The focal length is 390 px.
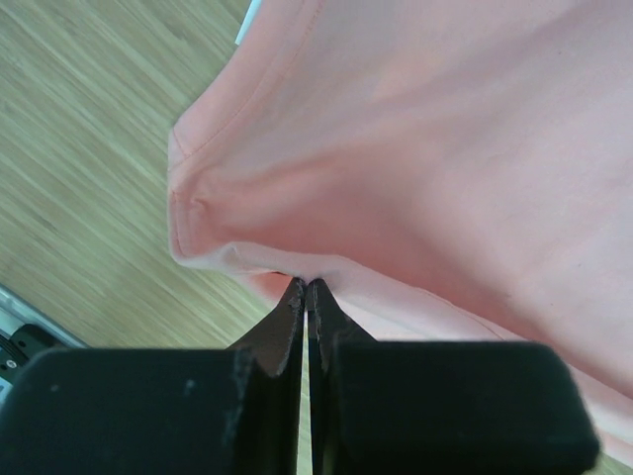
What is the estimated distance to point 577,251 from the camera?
0.224 m

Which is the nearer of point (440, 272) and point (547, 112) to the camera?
point (547, 112)

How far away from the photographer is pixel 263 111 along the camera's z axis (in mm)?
211

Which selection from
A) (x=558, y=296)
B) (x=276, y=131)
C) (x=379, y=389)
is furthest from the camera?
(x=558, y=296)

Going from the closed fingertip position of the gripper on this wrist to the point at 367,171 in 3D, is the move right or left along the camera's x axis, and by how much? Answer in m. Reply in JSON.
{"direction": "right", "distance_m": 0.032}

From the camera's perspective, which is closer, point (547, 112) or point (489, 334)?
point (547, 112)

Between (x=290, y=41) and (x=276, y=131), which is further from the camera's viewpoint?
(x=276, y=131)

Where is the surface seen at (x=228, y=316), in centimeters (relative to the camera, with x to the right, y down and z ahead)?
(-6.4, 5.6, 28.2)

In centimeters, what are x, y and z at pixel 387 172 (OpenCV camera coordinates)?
(3.9, -3.8, 21.9)

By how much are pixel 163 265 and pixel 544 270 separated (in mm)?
247

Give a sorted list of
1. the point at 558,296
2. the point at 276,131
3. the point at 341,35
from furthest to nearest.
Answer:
1. the point at 558,296
2. the point at 276,131
3. the point at 341,35

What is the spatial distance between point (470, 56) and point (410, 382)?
0.646 ft

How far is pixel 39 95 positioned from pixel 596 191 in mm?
322

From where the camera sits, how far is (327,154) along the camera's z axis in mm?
219

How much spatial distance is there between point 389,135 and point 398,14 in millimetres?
57

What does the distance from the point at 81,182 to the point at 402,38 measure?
0.695ft

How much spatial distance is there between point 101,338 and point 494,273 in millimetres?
297

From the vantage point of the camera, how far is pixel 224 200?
23.6 centimetres

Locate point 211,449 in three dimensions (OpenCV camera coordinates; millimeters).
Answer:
(-8, 16, 29)

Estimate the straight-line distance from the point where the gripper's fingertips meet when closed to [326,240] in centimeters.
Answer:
9.4

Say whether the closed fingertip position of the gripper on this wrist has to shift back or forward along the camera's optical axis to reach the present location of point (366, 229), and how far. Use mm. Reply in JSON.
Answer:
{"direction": "forward", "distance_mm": 85}

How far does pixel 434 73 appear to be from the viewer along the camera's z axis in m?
0.193

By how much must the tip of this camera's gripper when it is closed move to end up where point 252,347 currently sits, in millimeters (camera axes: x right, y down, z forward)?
(-10, 5, -67)

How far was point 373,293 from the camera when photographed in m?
0.230

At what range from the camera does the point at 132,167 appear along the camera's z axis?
23.9 cm

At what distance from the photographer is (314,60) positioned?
0.198 m

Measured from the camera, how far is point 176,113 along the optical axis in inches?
8.69
